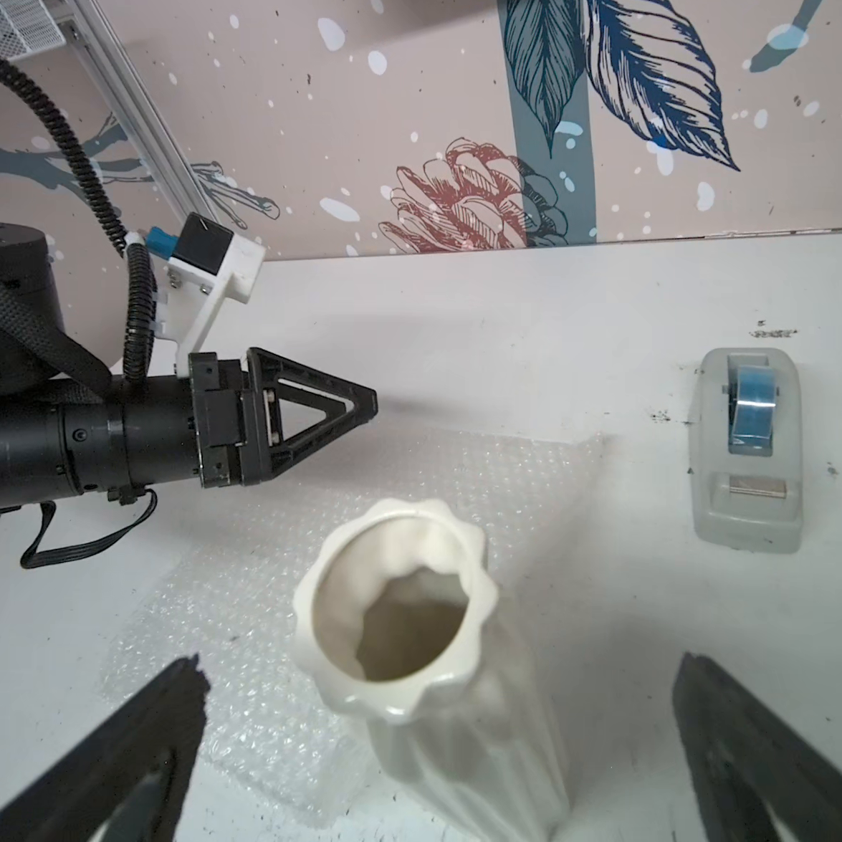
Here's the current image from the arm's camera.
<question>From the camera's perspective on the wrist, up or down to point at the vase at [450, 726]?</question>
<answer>Down.</answer>
